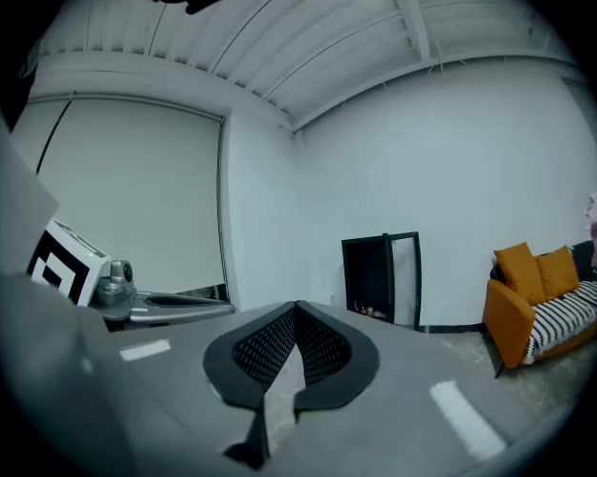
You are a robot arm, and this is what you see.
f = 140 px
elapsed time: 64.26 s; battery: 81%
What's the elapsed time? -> 64.26 s
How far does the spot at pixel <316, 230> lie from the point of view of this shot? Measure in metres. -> roughly 1.85 meters
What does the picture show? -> A wide-angle view of a white-walled room with a grey surface and a black gripper in front, a dark open cabinet or mini fridge by the wall, and an orange sofa on the right.
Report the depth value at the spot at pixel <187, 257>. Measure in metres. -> roughly 1.04 meters
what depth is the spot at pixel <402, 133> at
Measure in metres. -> roughly 1.10 meters
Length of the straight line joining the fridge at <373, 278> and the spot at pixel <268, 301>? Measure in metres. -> roughly 1.07 meters
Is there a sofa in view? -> Yes, on the right.
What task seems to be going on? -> It's unclear; the gripper is over a grey surface and isn't visibly holding anything.
